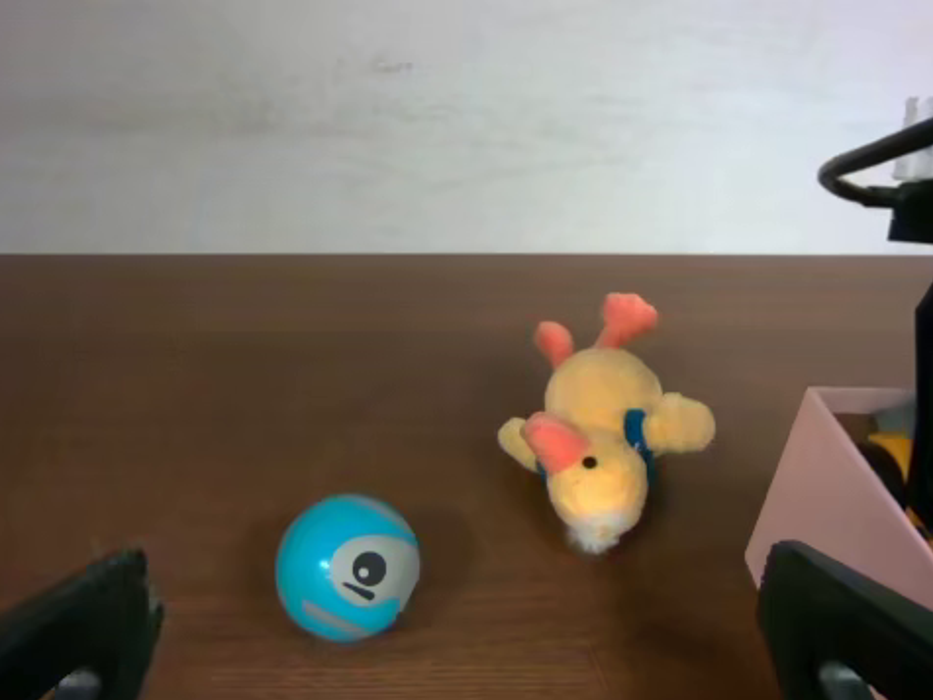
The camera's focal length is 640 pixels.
Turn the image a quarter turn counterclockwise. Which of the blue ball or the yellow plush duck would then be further left? Format: JSON
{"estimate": "the yellow plush duck"}

If the blue ball is pushed straight away from the yellow plush duck, which way does the blue ball slide in the image, right or left? Format: JSON
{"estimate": "left"}

Suppose you trimmed away the right half of the picture. Would most of the yellow plush duck remain? Format: JSON
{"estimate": "no"}

